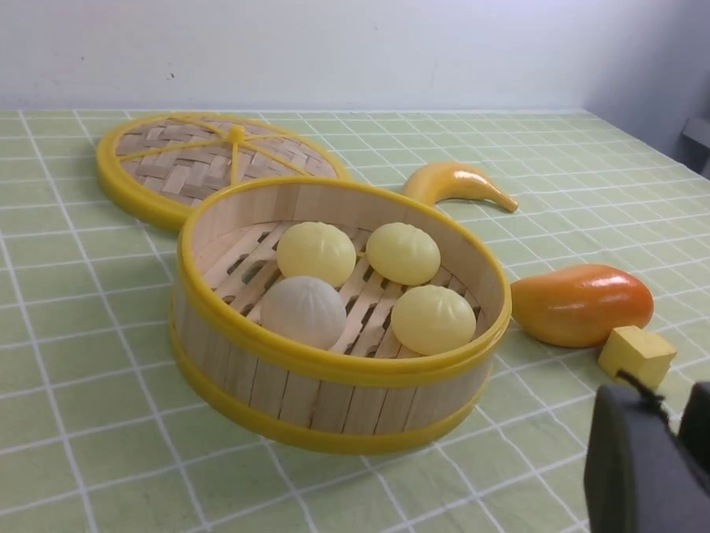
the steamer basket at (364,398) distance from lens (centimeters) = 38.4
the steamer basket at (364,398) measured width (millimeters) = 197
